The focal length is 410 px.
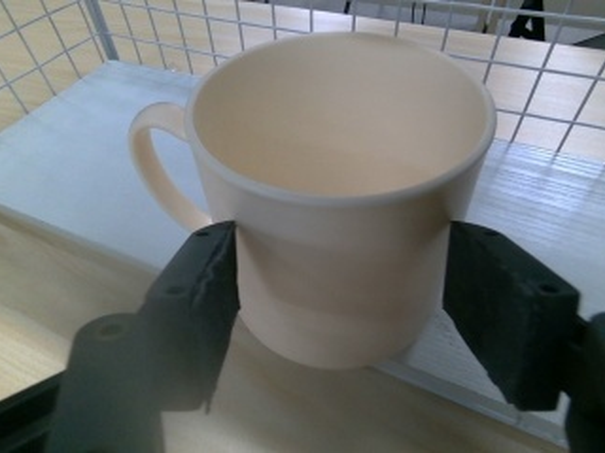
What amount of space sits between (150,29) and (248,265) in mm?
379

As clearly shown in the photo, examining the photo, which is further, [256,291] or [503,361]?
[256,291]

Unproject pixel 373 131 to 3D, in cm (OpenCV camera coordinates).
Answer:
(3.0, -4.1, 17.4)

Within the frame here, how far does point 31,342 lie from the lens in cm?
18.8

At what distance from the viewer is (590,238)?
0.191 meters

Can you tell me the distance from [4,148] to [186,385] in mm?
263

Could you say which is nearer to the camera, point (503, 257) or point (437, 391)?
point (503, 257)

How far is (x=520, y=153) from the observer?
233 millimetres

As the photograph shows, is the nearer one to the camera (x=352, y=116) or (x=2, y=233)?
(x=352, y=116)

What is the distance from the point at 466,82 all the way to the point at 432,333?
0.095 m

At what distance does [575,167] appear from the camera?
0.224 m

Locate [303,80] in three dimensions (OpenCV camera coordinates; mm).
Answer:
(0, -60, 167)

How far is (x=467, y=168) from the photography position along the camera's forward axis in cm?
8.7

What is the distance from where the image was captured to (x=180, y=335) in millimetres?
69

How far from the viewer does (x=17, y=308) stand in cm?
20.0

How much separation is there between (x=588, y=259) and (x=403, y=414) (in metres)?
0.110

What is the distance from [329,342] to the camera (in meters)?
0.140
